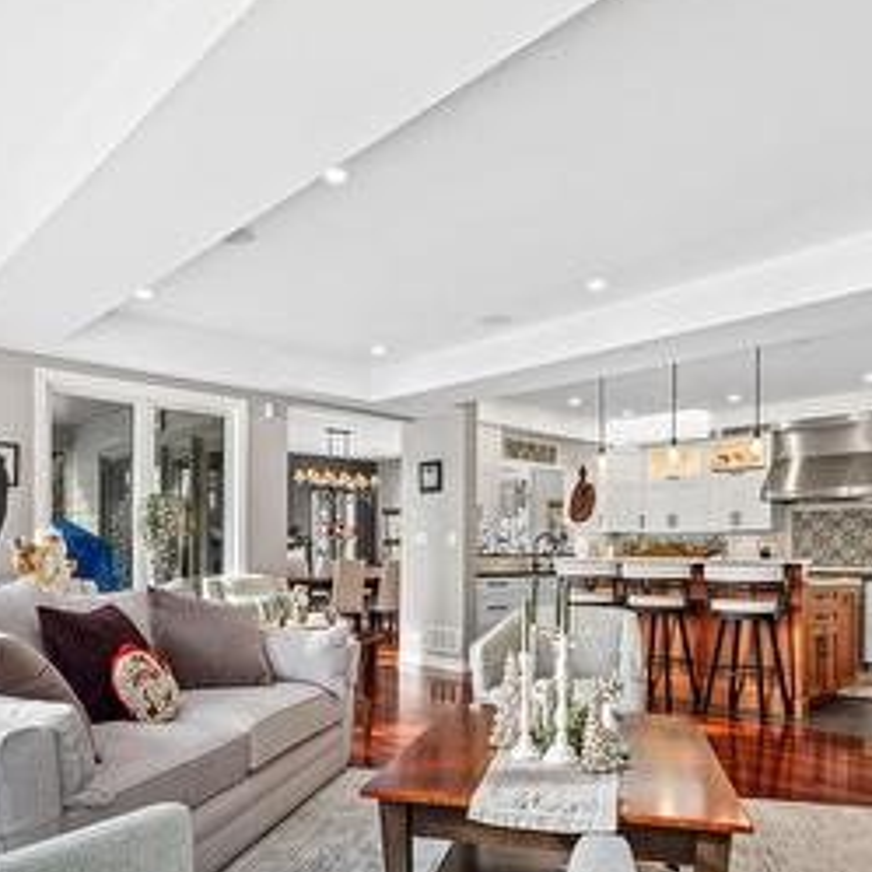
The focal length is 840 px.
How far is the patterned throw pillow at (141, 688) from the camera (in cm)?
280.5
